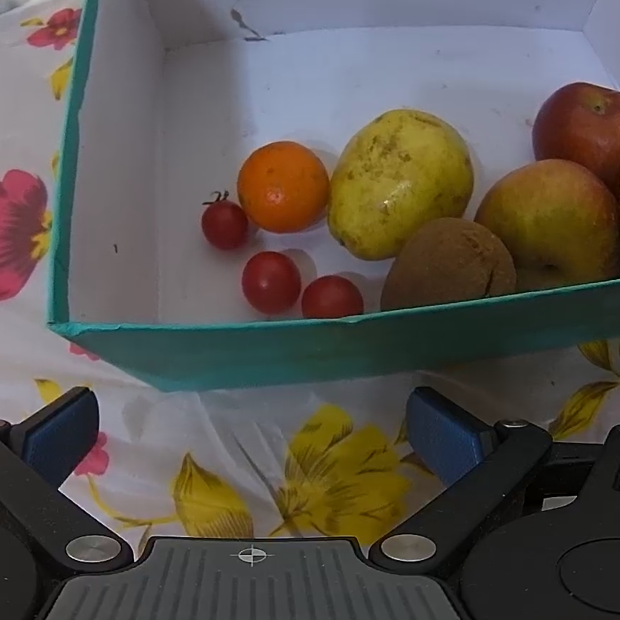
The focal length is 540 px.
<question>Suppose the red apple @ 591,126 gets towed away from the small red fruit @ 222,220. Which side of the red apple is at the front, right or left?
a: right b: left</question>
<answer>a: right</answer>
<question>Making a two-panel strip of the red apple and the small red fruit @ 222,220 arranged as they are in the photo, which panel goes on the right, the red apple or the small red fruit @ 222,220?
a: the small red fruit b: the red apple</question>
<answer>b: the red apple</answer>
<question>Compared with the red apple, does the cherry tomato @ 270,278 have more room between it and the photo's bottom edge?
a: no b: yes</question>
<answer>a: no</answer>
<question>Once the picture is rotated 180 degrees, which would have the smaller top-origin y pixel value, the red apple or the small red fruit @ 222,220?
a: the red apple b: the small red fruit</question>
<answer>b: the small red fruit</answer>
